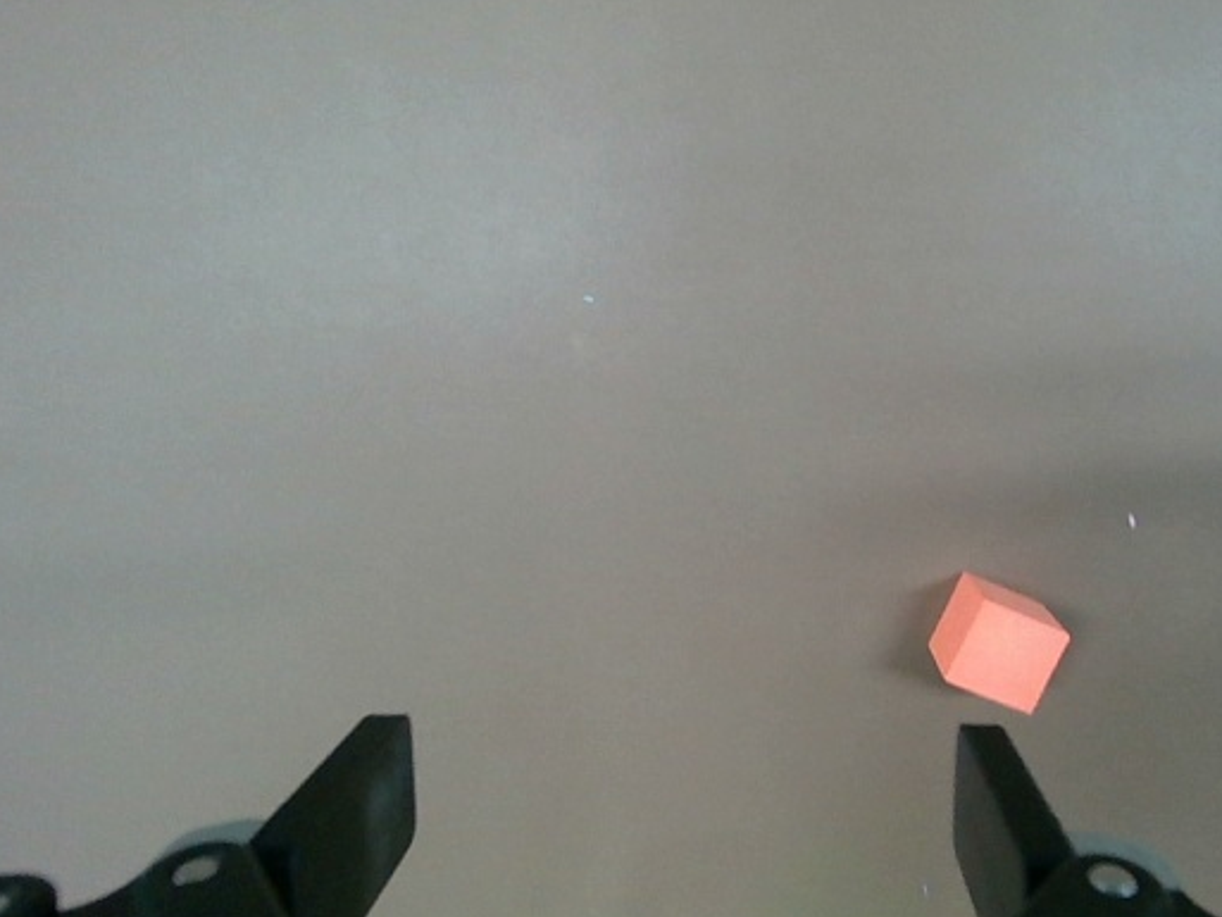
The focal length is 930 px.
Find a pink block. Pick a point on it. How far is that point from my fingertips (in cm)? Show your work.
Where the fingertips would meet: at (685, 771), depth ≈ 16.4 cm
Pink block: at (999, 644), depth ≈ 59.0 cm
Ahead = object depth - fingertip depth = 59.0 - 16.4 = 42.6 cm
Right of the fingertips ≈ 17.4 cm
Down from the fingertips ≈ 8.0 cm
Distance = √(ahead² + right² + down²) = √(42.6² + 17.4² + 8.0²) = 46.7 cm
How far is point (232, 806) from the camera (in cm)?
67.1
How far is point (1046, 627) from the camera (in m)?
0.588
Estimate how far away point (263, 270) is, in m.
0.608
